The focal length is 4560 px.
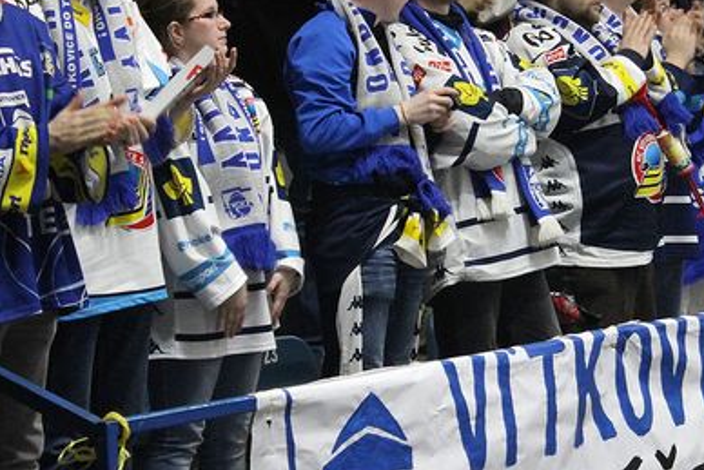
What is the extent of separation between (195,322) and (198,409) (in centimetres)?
315

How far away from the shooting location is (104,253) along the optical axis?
12.5m

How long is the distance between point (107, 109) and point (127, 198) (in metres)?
0.64

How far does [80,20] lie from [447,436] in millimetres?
1865

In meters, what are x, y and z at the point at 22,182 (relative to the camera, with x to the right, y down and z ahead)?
(-0.83, -0.13, 11.50)

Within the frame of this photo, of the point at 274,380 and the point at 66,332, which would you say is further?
the point at 274,380

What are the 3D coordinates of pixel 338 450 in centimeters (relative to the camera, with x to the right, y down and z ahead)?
(-3, 53, 1114)

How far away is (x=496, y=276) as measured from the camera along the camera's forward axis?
15.3m

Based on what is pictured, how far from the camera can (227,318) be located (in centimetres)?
1340

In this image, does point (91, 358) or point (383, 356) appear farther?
point (383, 356)

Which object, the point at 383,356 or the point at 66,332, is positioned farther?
the point at 383,356

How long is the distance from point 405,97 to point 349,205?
19.0 inches

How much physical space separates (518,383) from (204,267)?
125cm

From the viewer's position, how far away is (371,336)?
14.6 m

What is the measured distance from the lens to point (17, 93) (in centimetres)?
1177

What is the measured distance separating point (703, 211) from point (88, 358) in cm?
618

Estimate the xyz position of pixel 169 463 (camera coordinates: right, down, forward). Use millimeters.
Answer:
(-520, 652, 13007)

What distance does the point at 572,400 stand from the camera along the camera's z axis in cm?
1284

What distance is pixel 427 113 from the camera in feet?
47.8

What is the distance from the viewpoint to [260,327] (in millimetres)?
13747

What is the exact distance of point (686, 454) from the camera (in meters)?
13.8
